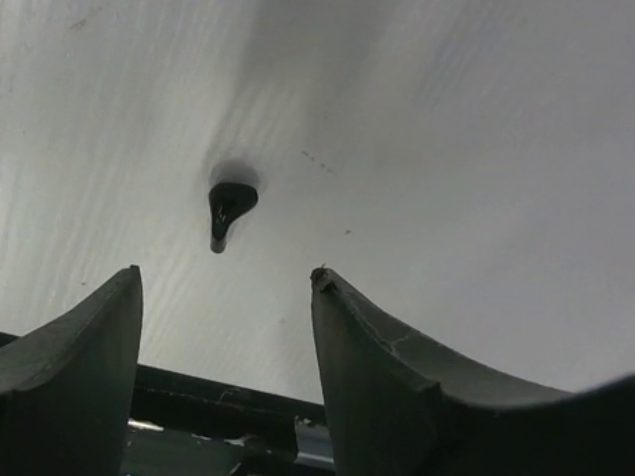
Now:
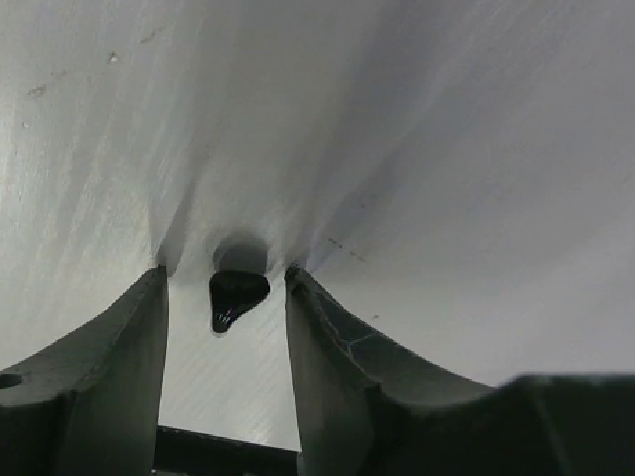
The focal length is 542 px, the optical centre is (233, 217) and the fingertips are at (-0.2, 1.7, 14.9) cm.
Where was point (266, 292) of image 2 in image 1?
[255, 200]
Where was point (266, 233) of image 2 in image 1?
[253, 148]
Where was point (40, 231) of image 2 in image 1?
[73, 155]
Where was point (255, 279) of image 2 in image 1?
[246, 190]
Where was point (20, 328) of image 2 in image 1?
[49, 259]
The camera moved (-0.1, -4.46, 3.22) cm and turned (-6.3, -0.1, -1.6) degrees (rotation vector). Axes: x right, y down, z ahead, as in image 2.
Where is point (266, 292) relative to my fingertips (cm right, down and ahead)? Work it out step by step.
Match in image 1: (255, 200)
Lens distortion: small
Corrected for the turn = (255, 200) rotated by (6.3, 0.1, 1.6) degrees = (257, 141)
Disparity in y = 141 − 292 = -151 px
Pixels from centre = 141 − 217 = -76 px
Depth = (focal length × move down − pixels from centre × move ahead) ÷ disparity = (542 × (-4.46) − (-76) × 3.22) ÷ (-151) = (-2417.32 − (-244.72)) ÷ (-151) = -2172.6 ÷ (-151) = 14.4 cm
Right of the camera = (x − centre x) × depth ÷ focal length = (266 − 233) × 14.4 ÷ 542 = 0.9 cm
Down from the camera = (y − centre y) × depth ÷ focal length = (292 − 217) × 14.4 ÷ 542 = 2.0 cm
From the fingertips = (right, down, depth) − fingertips = (0.9, 2.0, 14.4) − (-0.2, 1.7, 14.9) = (1.1, 0.3, -0.5) cm
Between the fingers? yes
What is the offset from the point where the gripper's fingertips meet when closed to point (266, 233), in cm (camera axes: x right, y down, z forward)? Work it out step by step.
Match in image 1: (253, 148)
Lens distortion: small
Corrected for the turn = (253, 148) rotated by (6.3, 0.1, 1.6) degrees = (257, 87)
Disparity in y = 87 − 233 = -146 px
Pixels from centre = 87 − 217 = -130 px
Depth = (focal length × move down − pixels from centre × move ahead) ÷ disparity = (542 × (-4.46) − (-130) × 3.22) ÷ (-146) = (-2417.32 − (-418.6)) ÷ (-146) = -1998.72 ÷ (-146) = 13.7 cm
Right of the camera = (x − centre x) × depth ÷ focal length = (266 − 233) × 13.7 ÷ 542 = 0.8 cm
Down from the camera = (y − centre y) × depth ÷ focal length = (233 − 217) × 13.7 ÷ 542 = 0.4 cm
From the fingertips = (right, down, depth) − fingertips = (0.8, 0.4, 13.7) − (-0.2, 1.7, 14.9) = (1.0, -1.3, -1.2) cm
Between the fingers? maybe
